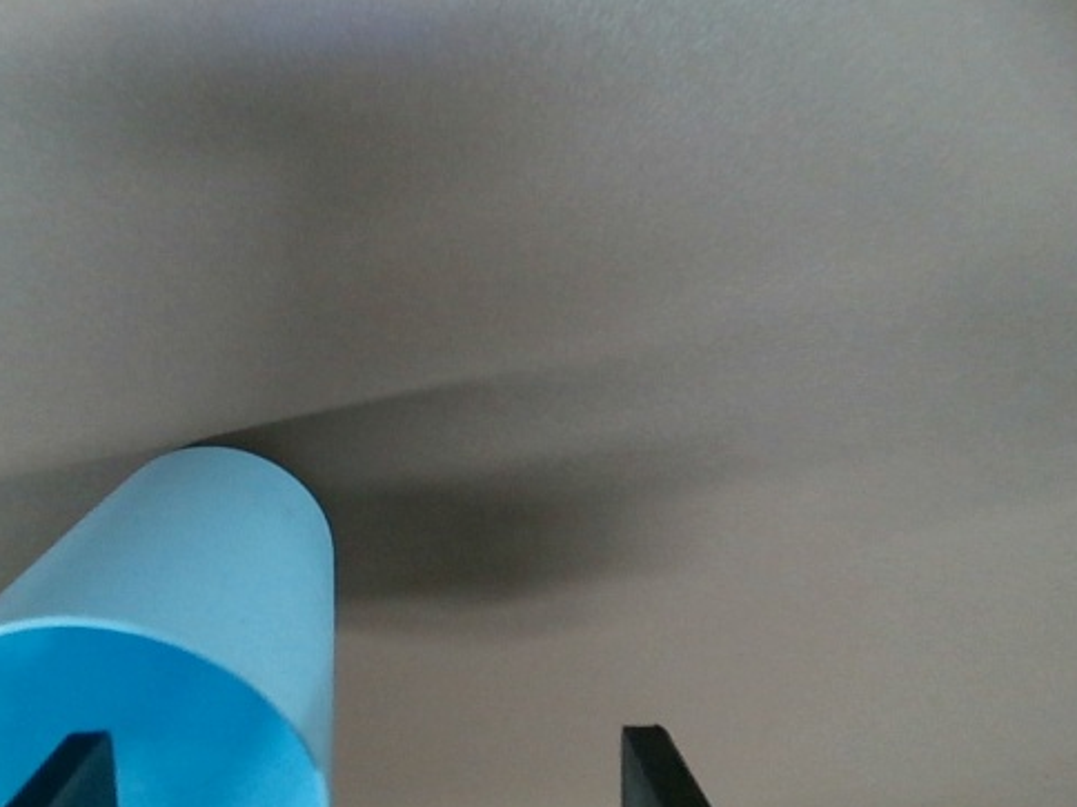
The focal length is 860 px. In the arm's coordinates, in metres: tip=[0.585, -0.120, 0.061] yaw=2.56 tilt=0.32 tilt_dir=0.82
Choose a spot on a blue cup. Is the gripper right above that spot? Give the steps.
Blue cup: at (172, 628)
Going straight down, the gripper lands at: (397, 548)
Error right in the image ≈ -0.030 m
Error up in the image ≈ 0.034 m (measured parallel to the ground, though from here the point appears below the landing spot)
Image right, in the arm's axes = (cos(yaw), sin(yaw)) = (cos(2.56), sin(2.56)) = (-0.836, 0.549)
Image up, in the arm's axes = (-sin(yaw), cos(yaw)) = (-0.549, -0.836)
Move = error right * image right + error up * image up = -0.030 * (-0.836, 0.549) + 0.034 * (-0.549, -0.836) = (0.006, -0.045) m
Goal = tip + move = (0.585, -0.120) + (0.006, -0.045) = (0.591, -0.165) m
Distance to move = sqrt(0.006^2 + (-0.045)^2) = 0.045 m
Lined up (within 0.02 m)? 0.045 >= 0.02, so no
